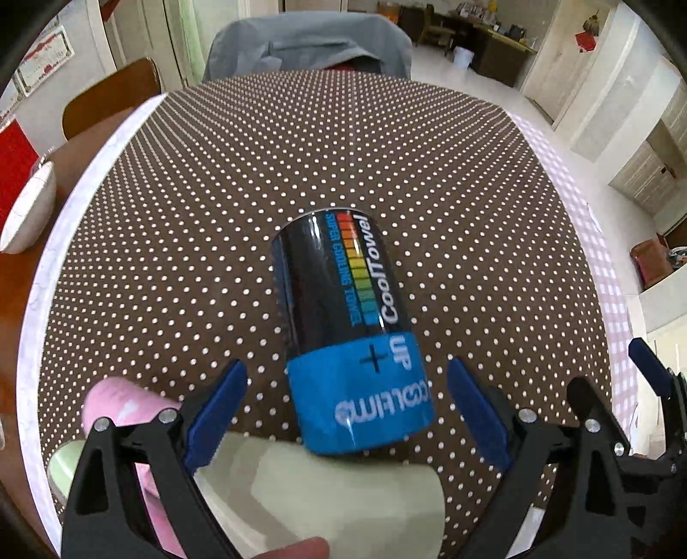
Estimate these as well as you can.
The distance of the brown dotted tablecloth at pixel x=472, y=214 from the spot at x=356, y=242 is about 6.1 inches.
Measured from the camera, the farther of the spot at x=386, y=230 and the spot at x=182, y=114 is the spot at x=182, y=114.
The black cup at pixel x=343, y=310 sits 4.4 inches from the camera.
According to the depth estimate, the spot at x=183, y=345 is 6.2 inches from the camera.
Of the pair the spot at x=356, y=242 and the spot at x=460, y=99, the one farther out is the spot at x=460, y=99.
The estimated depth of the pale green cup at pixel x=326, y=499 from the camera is 3.2 inches.
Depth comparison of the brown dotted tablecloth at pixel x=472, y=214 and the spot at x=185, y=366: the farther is the brown dotted tablecloth at pixel x=472, y=214.
